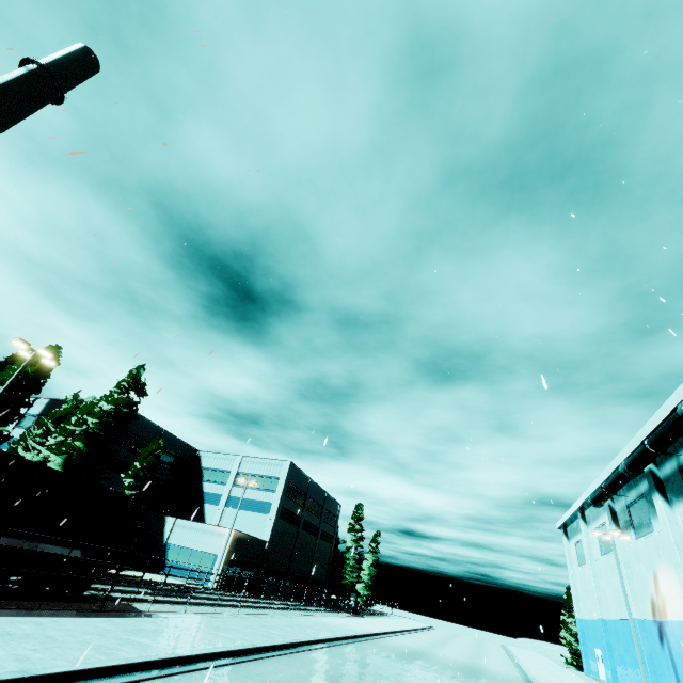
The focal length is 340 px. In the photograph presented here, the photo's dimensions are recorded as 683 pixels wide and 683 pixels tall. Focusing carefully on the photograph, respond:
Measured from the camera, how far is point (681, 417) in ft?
62.1

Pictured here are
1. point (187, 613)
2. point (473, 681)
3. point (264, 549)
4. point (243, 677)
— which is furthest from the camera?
point (264, 549)

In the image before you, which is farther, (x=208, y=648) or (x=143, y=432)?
(x=143, y=432)

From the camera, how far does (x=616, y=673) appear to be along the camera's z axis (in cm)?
3212

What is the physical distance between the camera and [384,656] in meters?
20.3

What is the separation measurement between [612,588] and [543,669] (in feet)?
32.6

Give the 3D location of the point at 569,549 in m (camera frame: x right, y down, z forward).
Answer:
(30.82, 28.07, 46.19)

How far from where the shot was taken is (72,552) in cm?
1375

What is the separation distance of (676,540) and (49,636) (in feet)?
106

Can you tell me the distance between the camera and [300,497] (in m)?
50.9

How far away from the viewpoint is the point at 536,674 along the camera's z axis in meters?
26.3

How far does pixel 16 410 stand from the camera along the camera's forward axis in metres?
28.3

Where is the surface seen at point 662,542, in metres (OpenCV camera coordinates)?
(22.64, 14.20, 24.11)

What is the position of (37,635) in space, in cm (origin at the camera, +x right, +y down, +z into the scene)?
(-806, 780, 906)

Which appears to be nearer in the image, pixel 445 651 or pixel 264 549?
pixel 445 651

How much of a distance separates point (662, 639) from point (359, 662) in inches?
937

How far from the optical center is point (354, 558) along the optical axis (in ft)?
250

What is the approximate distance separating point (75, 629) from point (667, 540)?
32.3m

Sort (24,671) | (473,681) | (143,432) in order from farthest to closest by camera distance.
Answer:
(143,432) > (473,681) > (24,671)

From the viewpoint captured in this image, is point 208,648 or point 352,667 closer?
point 208,648

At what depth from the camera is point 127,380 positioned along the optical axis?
92.7 feet

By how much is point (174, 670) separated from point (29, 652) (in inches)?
144

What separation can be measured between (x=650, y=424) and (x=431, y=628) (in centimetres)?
5659
